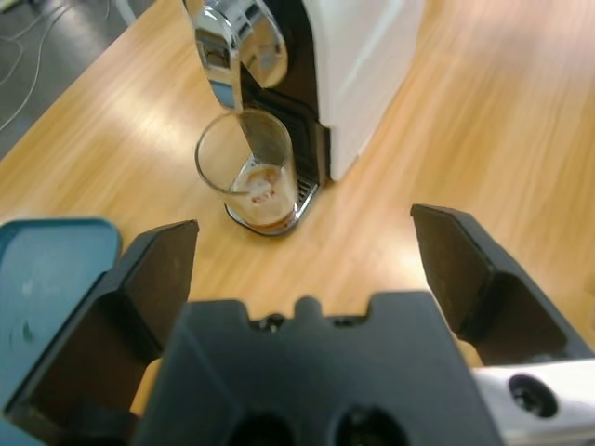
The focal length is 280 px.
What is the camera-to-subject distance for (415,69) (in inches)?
13.77

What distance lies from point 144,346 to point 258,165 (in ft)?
0.763

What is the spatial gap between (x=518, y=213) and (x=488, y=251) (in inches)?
10.43

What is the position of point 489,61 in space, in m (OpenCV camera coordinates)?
(0.235, -0.227, 0.344)

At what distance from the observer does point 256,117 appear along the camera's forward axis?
0.712 ft

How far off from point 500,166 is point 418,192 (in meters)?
0.094

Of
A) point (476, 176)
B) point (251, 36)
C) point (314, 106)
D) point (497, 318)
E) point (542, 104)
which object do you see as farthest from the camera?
point (542, 104)

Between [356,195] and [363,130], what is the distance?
6.6 centimetres

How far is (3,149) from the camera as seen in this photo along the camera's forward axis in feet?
4.479

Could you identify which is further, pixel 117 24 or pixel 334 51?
pixel 117 24

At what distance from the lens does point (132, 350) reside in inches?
3.14

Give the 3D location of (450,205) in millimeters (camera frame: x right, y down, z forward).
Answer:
(154, -37, 289)

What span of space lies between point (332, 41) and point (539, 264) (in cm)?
27.4

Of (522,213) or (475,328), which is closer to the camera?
(475,328)

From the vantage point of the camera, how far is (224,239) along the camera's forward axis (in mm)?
298

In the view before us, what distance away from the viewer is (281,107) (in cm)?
20.1

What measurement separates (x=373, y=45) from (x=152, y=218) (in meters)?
0.274

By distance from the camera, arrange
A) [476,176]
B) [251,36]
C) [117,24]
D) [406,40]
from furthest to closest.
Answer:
[117,24]
[476,176]
[406,40]
[251,36]

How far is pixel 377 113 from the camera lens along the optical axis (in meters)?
0.299

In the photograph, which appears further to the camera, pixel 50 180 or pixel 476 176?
pixel 50 180

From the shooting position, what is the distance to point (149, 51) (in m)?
0.397

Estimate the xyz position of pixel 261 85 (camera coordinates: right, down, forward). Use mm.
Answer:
(-26, -97, 172)

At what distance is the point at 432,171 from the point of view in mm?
303
